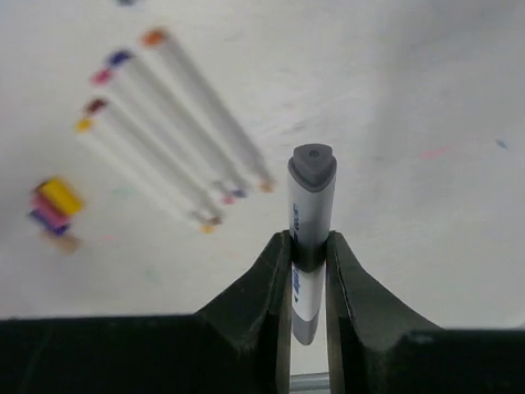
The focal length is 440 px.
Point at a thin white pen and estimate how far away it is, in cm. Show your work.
Position in the image: (195, 86)
Edges: (151, 31), (272, 182)
Apparent span = √((272 - 151)² + (182 - 31)²) = 193 px
Physical span ≈ 10.5 cm
Distance from the camera = focal length · physical span / apparent span = 440 · 10.5 / 193 = 23.9 cm
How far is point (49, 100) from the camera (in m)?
0.27
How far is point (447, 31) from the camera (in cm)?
18.5
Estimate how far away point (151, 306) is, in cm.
37.6
